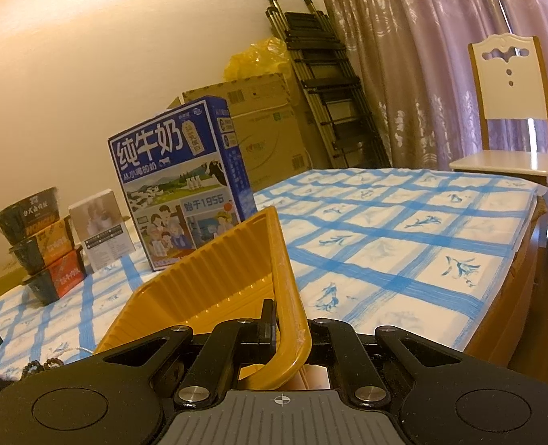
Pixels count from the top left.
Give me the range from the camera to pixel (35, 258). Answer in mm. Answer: 553
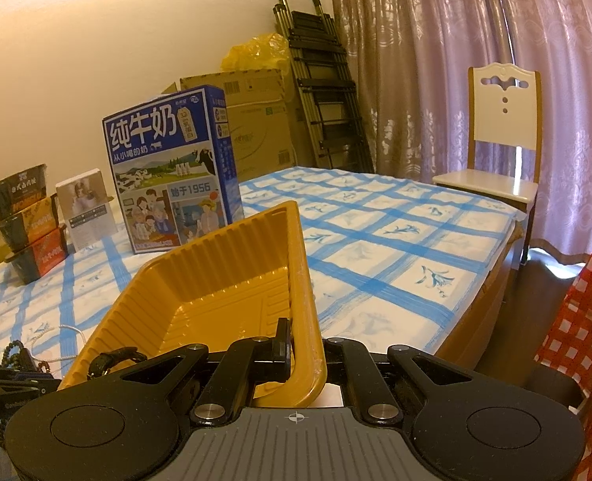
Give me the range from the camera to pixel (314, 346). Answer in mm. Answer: 104
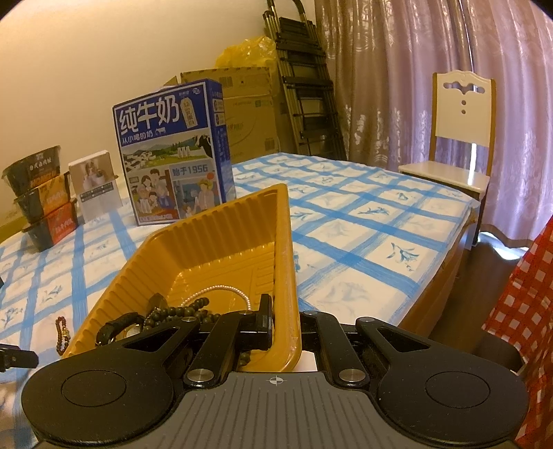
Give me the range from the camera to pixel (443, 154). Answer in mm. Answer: 1195
